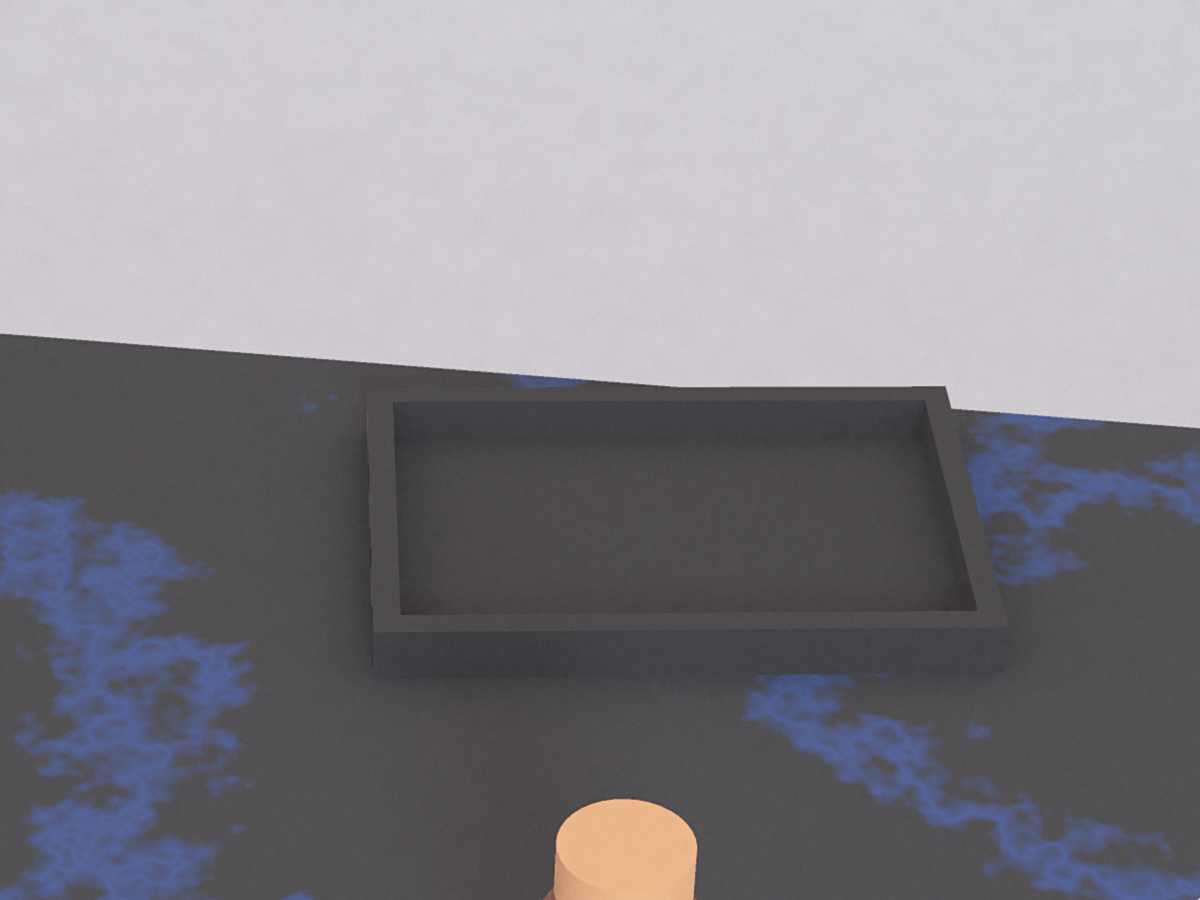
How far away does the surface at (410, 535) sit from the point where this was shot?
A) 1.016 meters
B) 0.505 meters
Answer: A
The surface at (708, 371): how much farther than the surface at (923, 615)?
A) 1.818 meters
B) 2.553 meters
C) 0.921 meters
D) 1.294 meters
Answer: A
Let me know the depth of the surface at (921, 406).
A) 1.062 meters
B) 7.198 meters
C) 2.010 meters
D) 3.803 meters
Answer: A
